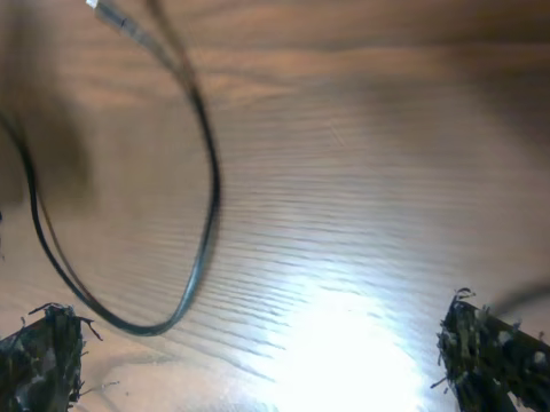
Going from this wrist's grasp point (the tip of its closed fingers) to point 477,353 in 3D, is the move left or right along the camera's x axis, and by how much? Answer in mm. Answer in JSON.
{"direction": "right", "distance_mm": 47}

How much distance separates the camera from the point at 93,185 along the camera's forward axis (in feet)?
0.911

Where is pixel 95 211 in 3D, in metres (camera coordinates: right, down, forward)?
(-0.139, 0.004, 0.279)

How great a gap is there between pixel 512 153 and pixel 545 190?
0.021 m

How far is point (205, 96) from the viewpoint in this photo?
23.2 centimetres

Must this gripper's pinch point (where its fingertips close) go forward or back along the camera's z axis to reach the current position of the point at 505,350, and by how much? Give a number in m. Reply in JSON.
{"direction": "back", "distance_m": 0.023}

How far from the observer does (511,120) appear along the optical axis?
0.561 feet

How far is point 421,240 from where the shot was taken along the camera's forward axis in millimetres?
190

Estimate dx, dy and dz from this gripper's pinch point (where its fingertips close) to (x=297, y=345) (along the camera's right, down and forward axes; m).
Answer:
(0.019, 0.048, 0.127)

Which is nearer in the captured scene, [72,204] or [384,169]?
[384,169]

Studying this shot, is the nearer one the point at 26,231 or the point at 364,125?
the point at 364,125

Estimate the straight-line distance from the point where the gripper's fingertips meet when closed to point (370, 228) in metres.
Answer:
0.121

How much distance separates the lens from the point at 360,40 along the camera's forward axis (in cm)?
19.3

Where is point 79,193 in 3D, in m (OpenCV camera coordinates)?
(-0.155, -0.010, 0.285)

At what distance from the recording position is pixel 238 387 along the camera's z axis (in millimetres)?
241

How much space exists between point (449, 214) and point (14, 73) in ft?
1.153

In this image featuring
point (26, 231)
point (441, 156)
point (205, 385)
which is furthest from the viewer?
point (26, 231)

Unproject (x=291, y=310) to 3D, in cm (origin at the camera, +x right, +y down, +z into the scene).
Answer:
(1.0, 6.2, 22.2)

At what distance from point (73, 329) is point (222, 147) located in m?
0.156

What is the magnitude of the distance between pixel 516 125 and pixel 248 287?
16.4cm

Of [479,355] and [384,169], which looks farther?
[384,169]

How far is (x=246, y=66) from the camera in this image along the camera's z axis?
0.718 feet

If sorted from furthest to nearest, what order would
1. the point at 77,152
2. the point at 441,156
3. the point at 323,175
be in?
the point at 77,152
the point at 323,175
the point at 441,156

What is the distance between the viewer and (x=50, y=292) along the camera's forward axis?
310 millimetres

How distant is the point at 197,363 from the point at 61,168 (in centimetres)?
18.8

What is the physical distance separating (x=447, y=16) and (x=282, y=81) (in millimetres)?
86

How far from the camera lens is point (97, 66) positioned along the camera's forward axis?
26.5 centimetres
